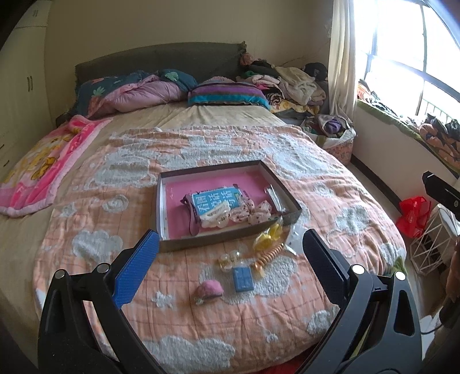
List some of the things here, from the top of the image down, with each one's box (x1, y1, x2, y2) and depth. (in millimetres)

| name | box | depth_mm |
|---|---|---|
| striped pillow | [188, 81, 270, 109] | 1168 |
| shallow gray box | [151, 161, 302, 252] | 339 |
| blue packaging card | [192, 186, 241, 215] | 419 |
| pink plush toy | [195, 280, 224, 305] | 237 |

